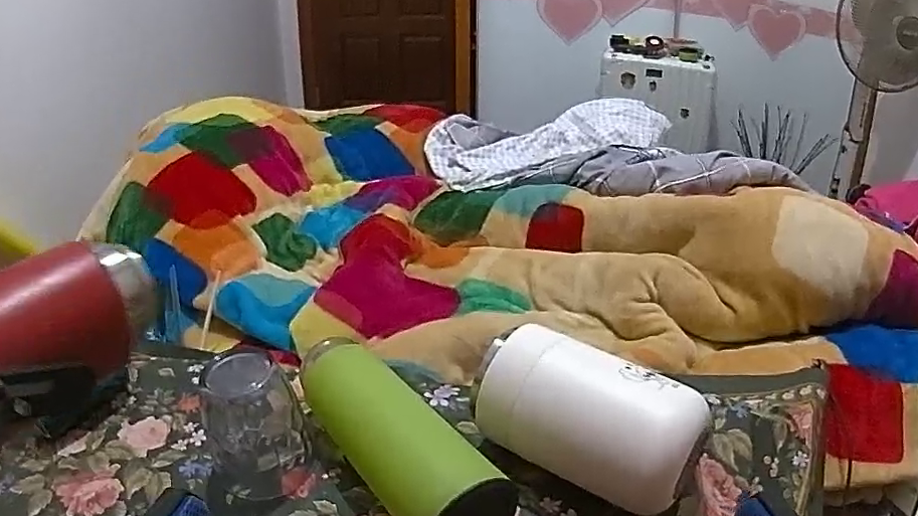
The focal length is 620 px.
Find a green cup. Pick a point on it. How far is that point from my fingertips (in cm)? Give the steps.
Where the fingertips would meet: pixel (470, 495), depth ≈ 12.9 cm
Green cup: pixel (405, 445), depth ≈ 35.2 cm
Forward = object depth − fingertip depth = 35.2 − 12.9 = 22.3 cm
Right of the fingertips ≈ -3.5 cm
Down from the fingertips ≈ 3.3 cm
Distance = √(forward² + right² + down²) = √(22.3² + (-3.5)² + 3.3²) = 22.8 cm
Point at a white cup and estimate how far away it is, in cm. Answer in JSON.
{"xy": [591, 414], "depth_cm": 34.9}
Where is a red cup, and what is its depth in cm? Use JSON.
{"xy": [3, 314], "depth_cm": 17.5}
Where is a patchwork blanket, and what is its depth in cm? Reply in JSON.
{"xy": [486, 264], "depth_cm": 80.9}
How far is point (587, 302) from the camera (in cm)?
73.6
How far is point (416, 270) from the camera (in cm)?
80.9
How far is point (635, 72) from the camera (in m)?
1.72
